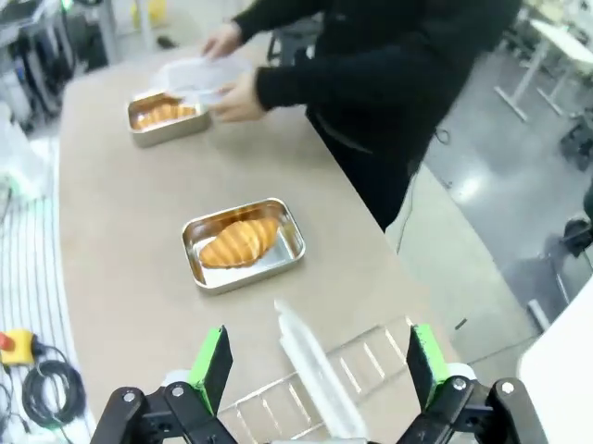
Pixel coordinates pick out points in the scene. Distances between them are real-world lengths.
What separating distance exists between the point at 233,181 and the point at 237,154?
76 millimetres

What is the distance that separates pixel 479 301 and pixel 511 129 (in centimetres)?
176.5

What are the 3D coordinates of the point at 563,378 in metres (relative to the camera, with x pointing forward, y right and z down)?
(0.489, 0.557, 0.309)

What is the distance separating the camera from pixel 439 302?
151.4cm

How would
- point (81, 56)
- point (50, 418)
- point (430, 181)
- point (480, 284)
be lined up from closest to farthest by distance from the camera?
1. point (50, 418)
2. point (480, 284)
3. point (430, 181)
4. point (81, 56)

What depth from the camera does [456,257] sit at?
65.15 inches

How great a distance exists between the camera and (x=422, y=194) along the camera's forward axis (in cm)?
185.3

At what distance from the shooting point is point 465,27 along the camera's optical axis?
40.1 centimetres

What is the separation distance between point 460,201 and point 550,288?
2.682 feet

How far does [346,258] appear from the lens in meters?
0.59

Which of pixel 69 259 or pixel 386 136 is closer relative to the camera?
pixel 69 259

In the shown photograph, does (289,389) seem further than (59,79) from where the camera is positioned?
No

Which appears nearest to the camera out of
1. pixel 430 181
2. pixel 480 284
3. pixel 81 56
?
pixel 480 284

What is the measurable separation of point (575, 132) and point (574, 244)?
1466mm

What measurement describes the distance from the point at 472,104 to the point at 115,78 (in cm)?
271.6

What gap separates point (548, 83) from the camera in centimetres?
313.3

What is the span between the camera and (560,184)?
212.8cm

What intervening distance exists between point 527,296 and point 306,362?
1721mm

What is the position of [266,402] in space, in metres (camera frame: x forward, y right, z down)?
(0.452, -0.045, 0.255)

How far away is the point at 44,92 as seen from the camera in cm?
171.1

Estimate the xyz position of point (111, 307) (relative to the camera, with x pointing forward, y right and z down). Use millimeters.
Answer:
(498, -313, 129)

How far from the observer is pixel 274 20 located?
661 millimetres

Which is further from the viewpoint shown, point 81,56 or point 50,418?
point 81,56
